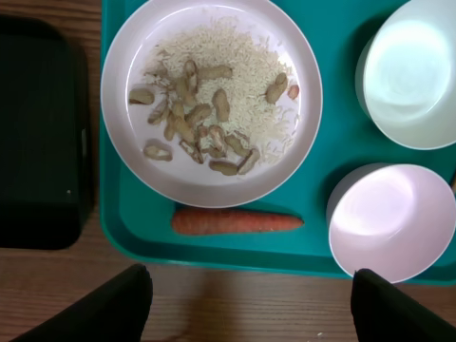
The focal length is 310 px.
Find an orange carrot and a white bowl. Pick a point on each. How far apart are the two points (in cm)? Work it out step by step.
Orange carrot: at (196, 221), depth: about 28.5 cm
White bowl: at (391, 203), depth: about 31.8 cm
Difference in the image plane: about 19.6 cm
Depth difference = 31.8 - 28.5 = 3.3 cm
Total distance = sqrt(difference in the image plane^2 + depth difference^2) = sqrt(19.6^2 + 3.3^2) = 19.9 cm
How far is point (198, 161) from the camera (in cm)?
28.9
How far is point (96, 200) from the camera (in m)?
0.301
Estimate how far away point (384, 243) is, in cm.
32.7
